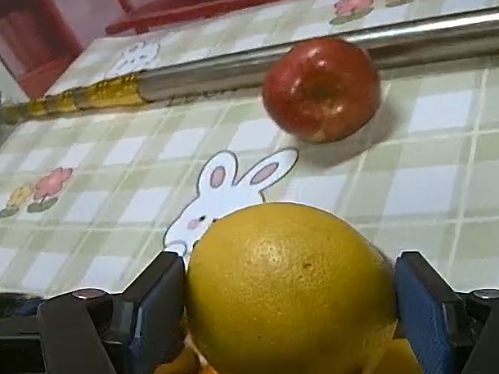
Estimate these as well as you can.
Q1. More than 4.4 inches wide: is that true of the red apple? True or false?
A1. false

Q2. Who is nearer to the camera, the red apple or the large yellow fruit near (x=288, y=299)? Answer in a sentence.
A2. It's the large yellow fruit.

